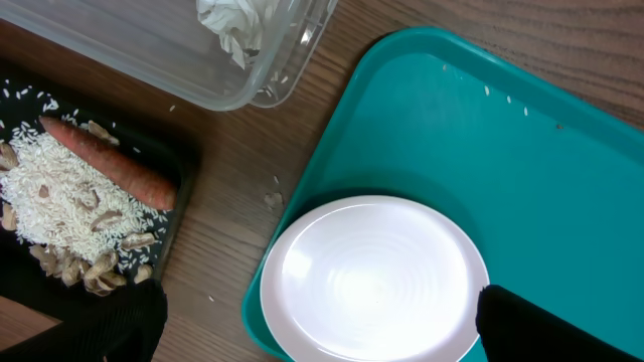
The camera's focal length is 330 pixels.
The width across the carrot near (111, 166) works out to twenty-one millimetres.
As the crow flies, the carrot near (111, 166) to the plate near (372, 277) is two hundred thirty-three millimetres.
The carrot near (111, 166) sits two hundred fifty-six millimetres from the camera.
